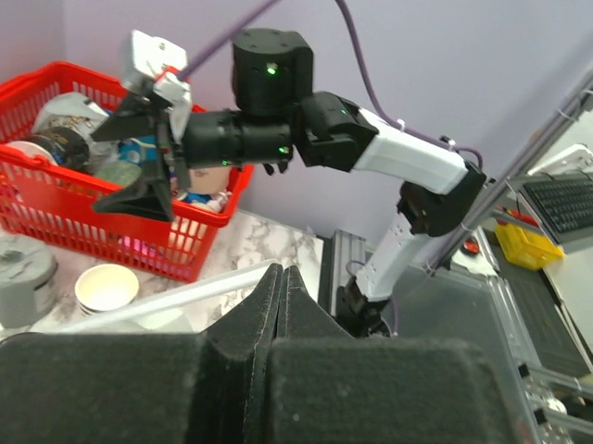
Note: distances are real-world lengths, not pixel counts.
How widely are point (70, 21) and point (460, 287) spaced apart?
3.820 ft

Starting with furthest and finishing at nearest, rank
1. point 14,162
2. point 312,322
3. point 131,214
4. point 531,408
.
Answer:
point 531,408 > point 14,162 > point 131,214 > point 312,322

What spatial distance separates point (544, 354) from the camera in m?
2.142

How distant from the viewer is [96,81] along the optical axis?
759 millimetres

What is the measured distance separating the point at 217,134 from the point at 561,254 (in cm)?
299.6

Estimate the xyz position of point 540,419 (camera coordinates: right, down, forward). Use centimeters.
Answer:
(53.8, 43.1, 79.9)

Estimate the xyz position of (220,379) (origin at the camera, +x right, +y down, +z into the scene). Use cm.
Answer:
(-1.0, 2.0, 4.6)

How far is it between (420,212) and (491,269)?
0.768 meters

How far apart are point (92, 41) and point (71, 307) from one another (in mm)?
561

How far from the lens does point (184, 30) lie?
29.01 inches

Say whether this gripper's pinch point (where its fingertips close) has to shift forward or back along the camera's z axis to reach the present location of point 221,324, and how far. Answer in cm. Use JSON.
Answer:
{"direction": "back", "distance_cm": 6.2}

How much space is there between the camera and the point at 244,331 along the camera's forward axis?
0.081 m

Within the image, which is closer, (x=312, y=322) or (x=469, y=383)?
(x=469, y=383)

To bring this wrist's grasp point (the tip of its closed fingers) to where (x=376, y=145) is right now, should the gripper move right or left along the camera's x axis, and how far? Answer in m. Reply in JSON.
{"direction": "right", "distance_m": 0.093}

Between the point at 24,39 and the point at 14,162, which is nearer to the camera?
the point at 14,162

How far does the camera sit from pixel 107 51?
78.2 centimetres

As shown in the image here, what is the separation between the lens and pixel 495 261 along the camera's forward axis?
1.208 metres

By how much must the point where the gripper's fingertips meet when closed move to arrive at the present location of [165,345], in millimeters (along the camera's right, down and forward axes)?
(-6, -8, -116)

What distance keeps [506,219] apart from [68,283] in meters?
1.438

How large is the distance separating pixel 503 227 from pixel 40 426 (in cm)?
327.0

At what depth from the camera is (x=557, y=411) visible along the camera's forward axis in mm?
813

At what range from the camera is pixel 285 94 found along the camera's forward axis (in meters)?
0.333

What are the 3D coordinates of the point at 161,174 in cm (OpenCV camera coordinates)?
(-11.6, -4.4, 30.5)

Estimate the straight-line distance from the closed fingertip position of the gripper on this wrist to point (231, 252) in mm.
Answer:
728

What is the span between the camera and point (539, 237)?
8.724 ft

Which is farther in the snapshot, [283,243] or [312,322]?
[283,243]

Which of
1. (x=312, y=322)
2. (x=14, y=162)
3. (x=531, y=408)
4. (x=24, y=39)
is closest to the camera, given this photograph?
(x=312, y=322)
